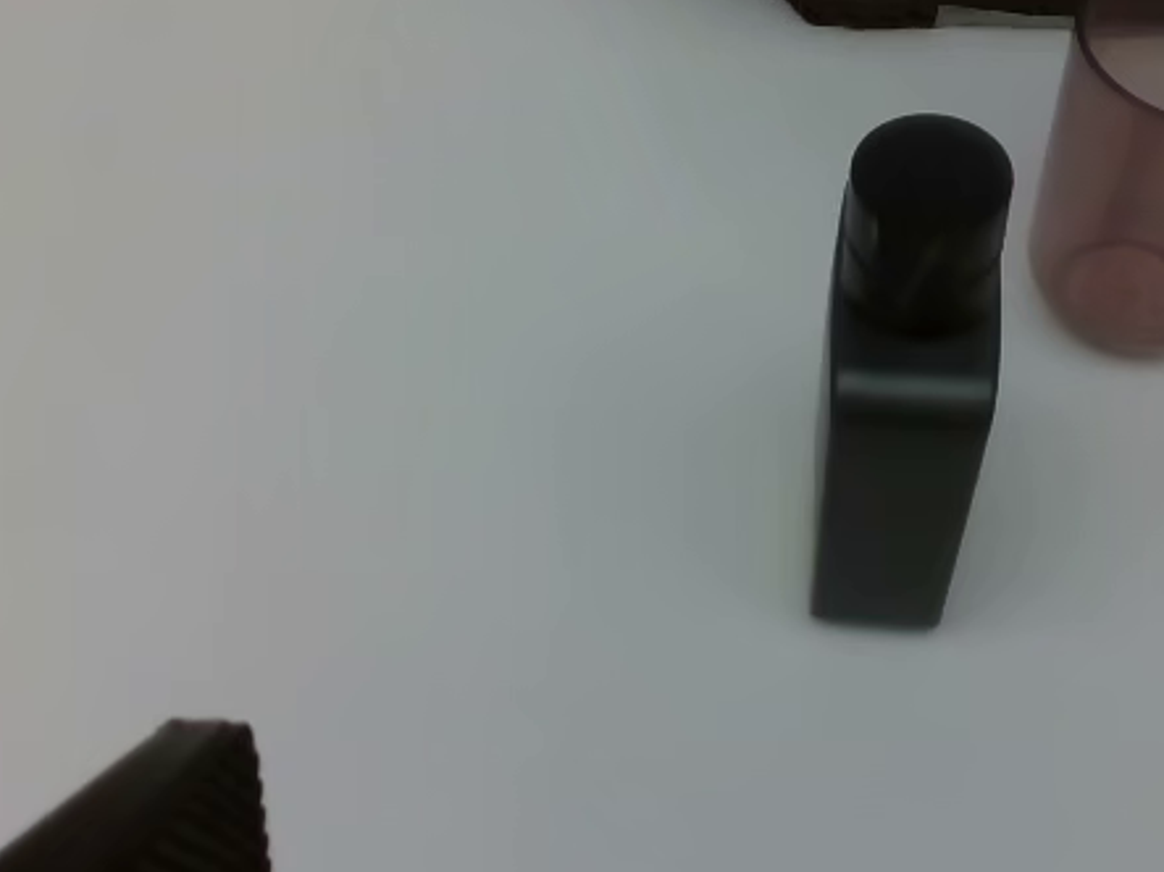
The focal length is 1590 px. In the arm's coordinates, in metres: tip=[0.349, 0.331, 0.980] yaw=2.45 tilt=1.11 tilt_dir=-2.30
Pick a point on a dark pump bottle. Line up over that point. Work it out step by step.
Dark pump bottle: at (905, 390)
Going straight down, the gripper lands: below the picture
Offset right in the picture ~ 0.040 m
Offset up in the picture ~ 0.142 m
Picture right, in the arm's axes = (cos(yaw), sin(yaw)) = (cos(2.45), sin(2.45)) = (-0.770, 0.638)
Picture up, in the arm's axes = (-sin(yaw), cos(yaw)) = (-0.638, -0.770)
Move = offset right * picture right + offset up * picture up = 0.040 * (-0.770, 0.638) + 0.142 * (-0.638, -0.770) = (-0.121, -0.084) m
Goal = tip + move = (0.349, 0.331) + (-0.121, -0.084) = (0.228, 0.247) m
Distance to move = sqrt((-0.121)**2 + (-0.084)**2) = 0.147 m
Lined up before the move (within 0.02 m)? 0.147 >= 0.02, so no
